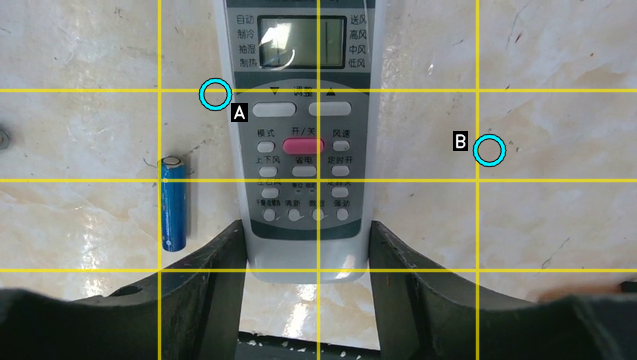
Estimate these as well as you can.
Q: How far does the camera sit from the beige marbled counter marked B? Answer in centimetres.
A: 14.3 centimetres
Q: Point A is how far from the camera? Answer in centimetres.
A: 12.4 centimetres
